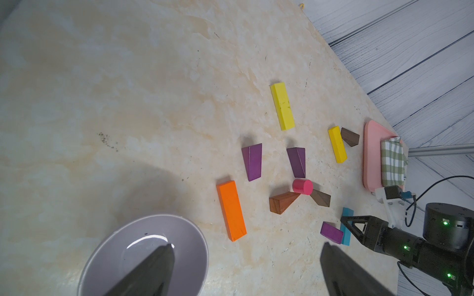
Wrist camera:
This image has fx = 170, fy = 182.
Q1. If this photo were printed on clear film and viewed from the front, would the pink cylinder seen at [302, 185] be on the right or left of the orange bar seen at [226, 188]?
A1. right

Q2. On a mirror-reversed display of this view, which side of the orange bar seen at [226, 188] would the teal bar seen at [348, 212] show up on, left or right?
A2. left

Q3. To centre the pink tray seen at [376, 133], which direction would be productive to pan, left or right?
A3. right

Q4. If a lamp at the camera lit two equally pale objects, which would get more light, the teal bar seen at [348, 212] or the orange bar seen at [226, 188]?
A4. the orange bar

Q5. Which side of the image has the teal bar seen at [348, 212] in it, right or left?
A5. right

